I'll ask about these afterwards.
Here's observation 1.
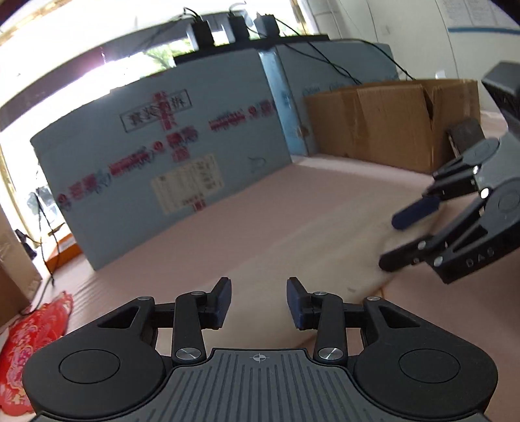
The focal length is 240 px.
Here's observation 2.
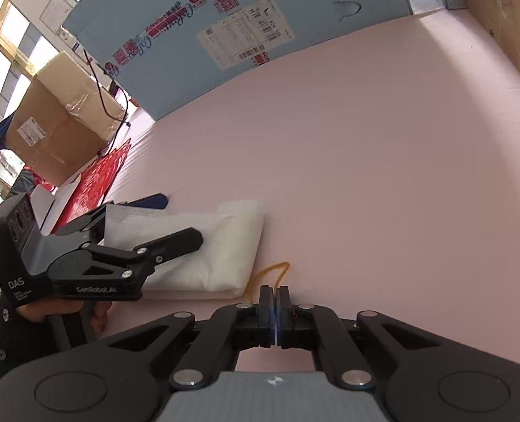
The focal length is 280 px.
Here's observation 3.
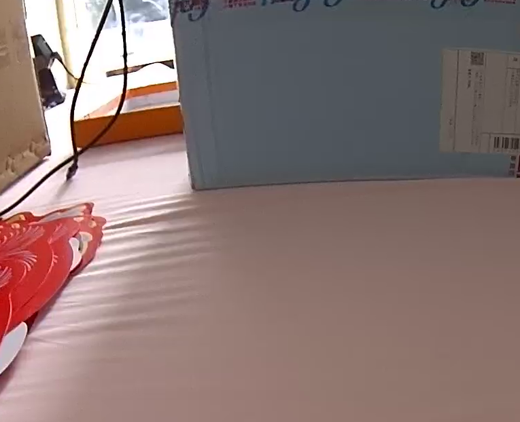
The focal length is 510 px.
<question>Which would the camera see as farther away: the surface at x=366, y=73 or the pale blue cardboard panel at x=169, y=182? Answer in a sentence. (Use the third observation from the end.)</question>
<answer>The more distant is the surface at x=366, y=73.</answer>
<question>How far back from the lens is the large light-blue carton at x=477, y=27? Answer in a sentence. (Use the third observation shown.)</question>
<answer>Its depth is about 0.301 m.</answer>
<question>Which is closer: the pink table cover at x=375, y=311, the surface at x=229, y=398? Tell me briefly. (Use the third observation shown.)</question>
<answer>Closer: the surface at x=229, y=398</answer>
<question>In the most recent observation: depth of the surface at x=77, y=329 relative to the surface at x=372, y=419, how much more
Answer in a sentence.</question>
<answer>It's 0.073 m farther away.</answer>
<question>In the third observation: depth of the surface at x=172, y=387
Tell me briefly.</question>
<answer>Roughly 0.183 m from the viewpoint.</answer>
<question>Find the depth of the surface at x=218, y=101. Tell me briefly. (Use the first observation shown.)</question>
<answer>Depth: 0.416 m.</answer>
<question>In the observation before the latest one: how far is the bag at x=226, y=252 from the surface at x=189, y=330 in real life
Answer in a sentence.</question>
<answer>It comes to 0.109 m.</answer>
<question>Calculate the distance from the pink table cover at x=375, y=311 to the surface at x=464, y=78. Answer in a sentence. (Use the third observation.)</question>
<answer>The distance is about 0.192 m.</answer>
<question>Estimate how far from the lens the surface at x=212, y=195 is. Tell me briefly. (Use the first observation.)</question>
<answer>0.462 m, roughly.</answer>
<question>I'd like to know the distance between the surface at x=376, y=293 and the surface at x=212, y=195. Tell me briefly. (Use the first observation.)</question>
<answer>Around 0.362 m.</answer>
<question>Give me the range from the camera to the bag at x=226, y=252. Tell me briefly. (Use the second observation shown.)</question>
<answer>Somewhere near 0.191 m.</answer>
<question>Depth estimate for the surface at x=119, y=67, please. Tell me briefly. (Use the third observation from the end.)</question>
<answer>Looks like 2.452 m.</answer>
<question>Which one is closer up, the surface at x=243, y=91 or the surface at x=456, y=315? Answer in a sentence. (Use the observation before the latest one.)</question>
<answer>It's the surface at x=456, y=315.</answer>
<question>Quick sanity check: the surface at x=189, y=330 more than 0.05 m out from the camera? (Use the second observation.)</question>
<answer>Yes.</answer>
